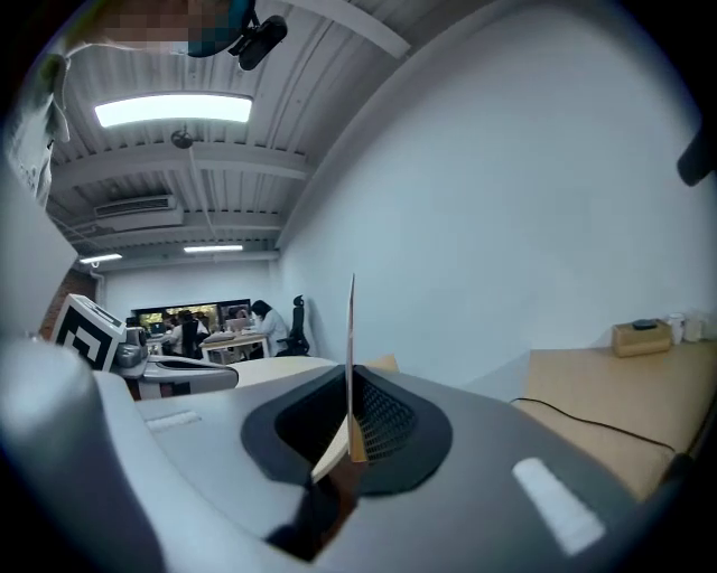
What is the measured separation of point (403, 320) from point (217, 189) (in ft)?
10.157

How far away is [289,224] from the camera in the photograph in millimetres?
2935

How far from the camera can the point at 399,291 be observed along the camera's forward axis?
1.109 metres

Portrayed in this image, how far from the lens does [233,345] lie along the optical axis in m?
1.658

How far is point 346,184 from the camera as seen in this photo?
4.822ft

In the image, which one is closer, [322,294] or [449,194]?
[449,194]

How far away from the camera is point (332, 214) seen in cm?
173.5

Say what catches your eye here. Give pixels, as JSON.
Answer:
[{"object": "card stand", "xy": [350, 367]}]

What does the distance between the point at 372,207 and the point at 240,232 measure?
3661 mm

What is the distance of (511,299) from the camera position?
57.1 cm

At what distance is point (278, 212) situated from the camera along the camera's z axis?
3.117 metres

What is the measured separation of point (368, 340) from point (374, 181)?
51.60 inches

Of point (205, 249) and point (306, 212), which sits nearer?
point (306, 212)

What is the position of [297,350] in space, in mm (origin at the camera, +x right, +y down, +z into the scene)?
(-790, 951, 2220)

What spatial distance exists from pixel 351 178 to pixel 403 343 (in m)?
1.456

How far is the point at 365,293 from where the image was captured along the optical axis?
4.612 ft

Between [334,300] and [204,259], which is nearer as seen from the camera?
[334,300]

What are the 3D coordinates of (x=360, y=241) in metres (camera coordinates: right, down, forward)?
(0.055, -0.356, 1.394)
